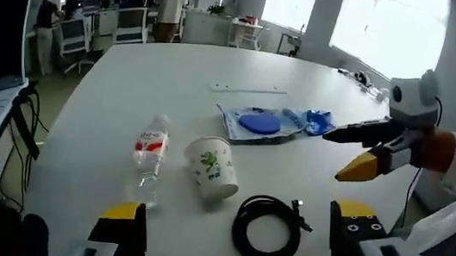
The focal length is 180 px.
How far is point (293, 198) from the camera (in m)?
0.290
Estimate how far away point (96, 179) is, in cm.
22.0
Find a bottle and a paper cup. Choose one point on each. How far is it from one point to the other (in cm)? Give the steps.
Bottle: at (151, 144), depth ≈ 24.6 cm
Paper cup: at (209, 152), depth ≈ 25.6 cm
Difference across the image ≈ 8.7 cm
Depth difference = 25.6 − 24.6 = 1.0 cm
Distance = √(difference across the image² + depth difference²) = √(8.7² + 1.0²) = 8.8 cm
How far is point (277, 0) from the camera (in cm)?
353.5
